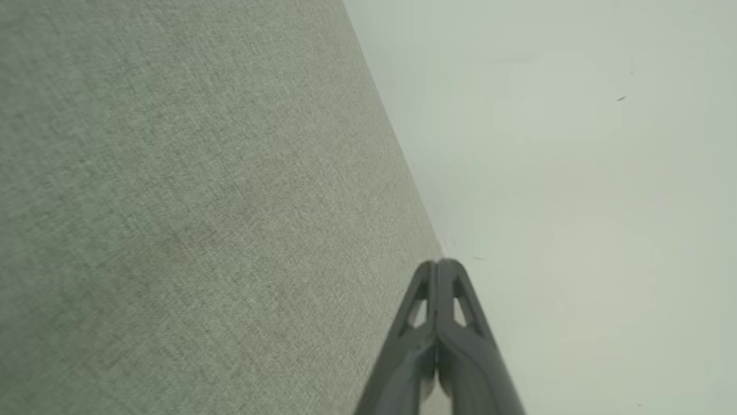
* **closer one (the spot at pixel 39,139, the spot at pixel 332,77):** The spot at pixel 39,139.
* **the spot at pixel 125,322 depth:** 149 millimeters.
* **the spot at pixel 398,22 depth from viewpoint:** 537 millimeters.
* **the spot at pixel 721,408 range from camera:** 614 millimeters.
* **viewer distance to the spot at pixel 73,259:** 141 millimeters.
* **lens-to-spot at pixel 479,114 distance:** 551 millimeters.
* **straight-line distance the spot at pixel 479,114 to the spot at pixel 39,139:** 487 millimeters.
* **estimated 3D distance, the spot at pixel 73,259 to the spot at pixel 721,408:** 933 millimeters.
